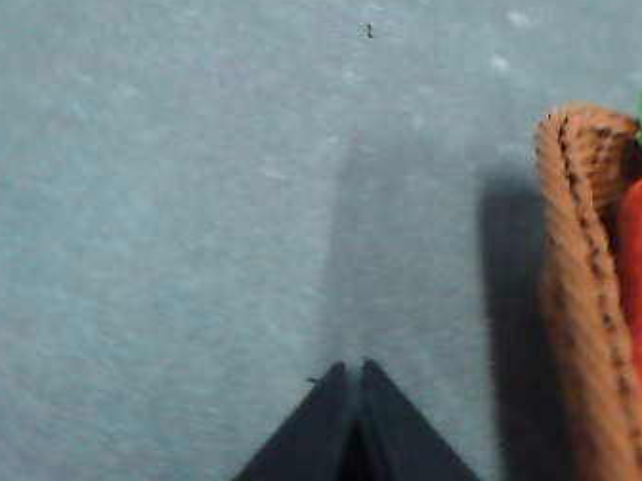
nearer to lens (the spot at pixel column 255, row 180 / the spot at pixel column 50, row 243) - the spot at pixel column 50, row 243
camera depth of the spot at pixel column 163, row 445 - 24.5 centimeters
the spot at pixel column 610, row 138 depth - 32.3 centimeters
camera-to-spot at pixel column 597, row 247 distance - 25.7 centimeters
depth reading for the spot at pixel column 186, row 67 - 38.7 centimeters
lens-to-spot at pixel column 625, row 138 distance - 32.3 centimeters
